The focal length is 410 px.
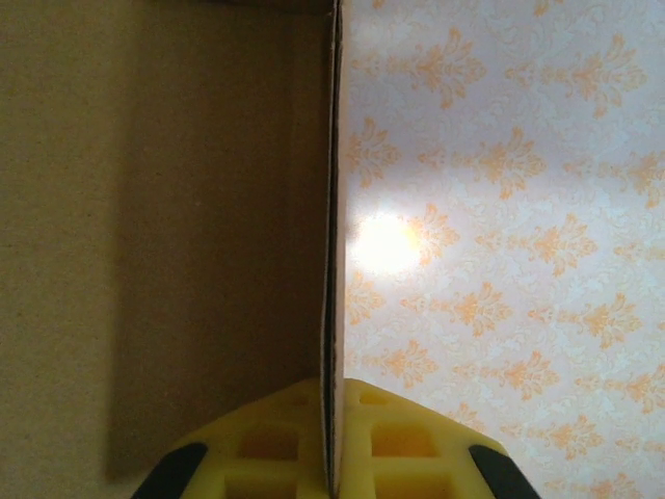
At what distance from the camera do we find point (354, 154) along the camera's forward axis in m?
0.358

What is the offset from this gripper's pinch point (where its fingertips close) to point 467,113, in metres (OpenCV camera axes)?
(0.108, -0.146, 0.244)

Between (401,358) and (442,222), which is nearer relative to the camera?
(442,222)

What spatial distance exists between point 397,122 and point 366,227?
0.097m

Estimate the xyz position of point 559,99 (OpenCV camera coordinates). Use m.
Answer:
(0.181, -0.119, 0.327)

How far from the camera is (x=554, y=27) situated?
1.019ft

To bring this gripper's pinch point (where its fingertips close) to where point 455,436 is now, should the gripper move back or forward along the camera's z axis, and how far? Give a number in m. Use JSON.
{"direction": "back", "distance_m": 0.025}

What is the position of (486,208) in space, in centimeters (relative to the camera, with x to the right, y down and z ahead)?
(13.4, -3.4, 36.3)

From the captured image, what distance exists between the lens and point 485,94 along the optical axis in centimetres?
33.1

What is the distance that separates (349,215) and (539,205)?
0.169 meters

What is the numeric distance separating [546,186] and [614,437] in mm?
291

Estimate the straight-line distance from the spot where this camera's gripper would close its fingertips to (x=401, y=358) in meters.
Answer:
0.347

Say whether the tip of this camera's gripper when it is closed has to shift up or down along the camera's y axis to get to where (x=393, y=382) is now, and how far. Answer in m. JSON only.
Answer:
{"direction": "down", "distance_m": 0.111}

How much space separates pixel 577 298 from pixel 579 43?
0.223 m

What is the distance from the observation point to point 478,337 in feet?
1.335

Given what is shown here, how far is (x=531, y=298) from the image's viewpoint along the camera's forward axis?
0.387 metres

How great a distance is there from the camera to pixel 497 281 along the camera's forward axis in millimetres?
385

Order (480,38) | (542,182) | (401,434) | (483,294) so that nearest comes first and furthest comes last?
(401,434), (480,38), (542,182), (483,294)

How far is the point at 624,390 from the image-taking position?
0.410m

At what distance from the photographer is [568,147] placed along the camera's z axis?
33.8 centimetres

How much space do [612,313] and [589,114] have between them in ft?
0.619

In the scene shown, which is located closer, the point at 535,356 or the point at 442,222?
the point at 442,222

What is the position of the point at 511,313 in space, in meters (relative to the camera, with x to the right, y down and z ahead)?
(0.171, 0.066, 0.394)

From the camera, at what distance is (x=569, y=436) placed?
435 mm

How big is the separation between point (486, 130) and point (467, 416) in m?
0.301

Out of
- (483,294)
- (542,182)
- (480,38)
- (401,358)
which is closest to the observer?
(480,38)

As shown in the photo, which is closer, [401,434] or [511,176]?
[401,434]
